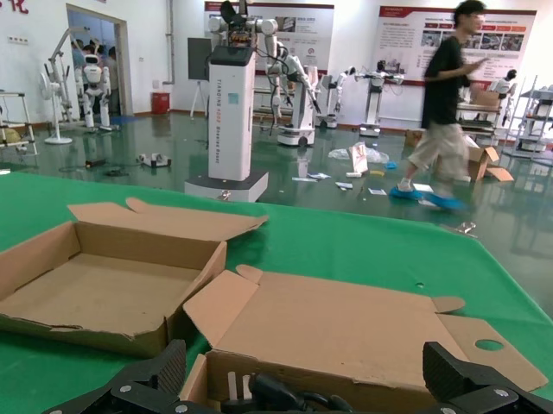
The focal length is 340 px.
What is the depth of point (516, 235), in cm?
271.3
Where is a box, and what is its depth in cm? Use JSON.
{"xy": [104, 280], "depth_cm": 46.5}
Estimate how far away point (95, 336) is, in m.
0.322
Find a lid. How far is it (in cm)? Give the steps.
Location: (187, 223)
Opposite edges: (68, 206), (250, 230)
Size in the image = sqrt((250 - 68)^2 + (230 - 206)^2) = 184 px
Actual size: about 30.8 cm
Distance from the camera = focal length * actual size / size in the image = 340 * 30.8 / 184 = 56.9 cm
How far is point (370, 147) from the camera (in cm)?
562.3
